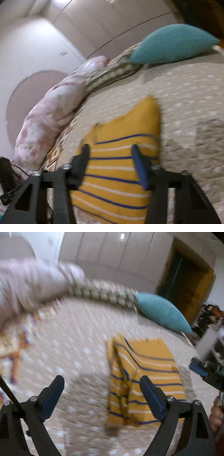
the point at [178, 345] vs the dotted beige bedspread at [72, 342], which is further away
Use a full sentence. Seen from the camera, of the point at [178, 345] and the dotted beige bedspread at [72, 342] the further one is the point at [178, 345].
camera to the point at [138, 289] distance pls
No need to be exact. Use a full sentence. In this image, the depth of the point at [138, 289] is roughly 194 cm.
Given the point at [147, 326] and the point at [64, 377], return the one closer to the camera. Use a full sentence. In the depth comparison of the point at [147, 326] and the point at [64, 377], the closer one is the point at [64, 377].
